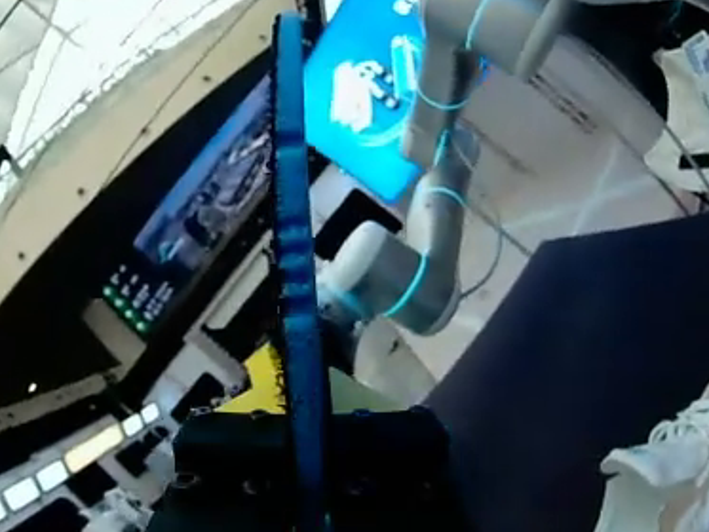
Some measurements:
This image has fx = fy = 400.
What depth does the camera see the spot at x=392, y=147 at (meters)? Approximately 1.593 meters.
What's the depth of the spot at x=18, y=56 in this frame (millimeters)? Roughly 3343 millimeters from the viewpoint.
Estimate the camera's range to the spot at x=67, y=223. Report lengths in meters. Approximately 5.089 meters.
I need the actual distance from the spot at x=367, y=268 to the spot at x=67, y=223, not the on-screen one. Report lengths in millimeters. Roughly 6412 millimeters.
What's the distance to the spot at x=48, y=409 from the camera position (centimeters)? Its depth is about 558.7 centimeters.
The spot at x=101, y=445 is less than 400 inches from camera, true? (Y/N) Y.
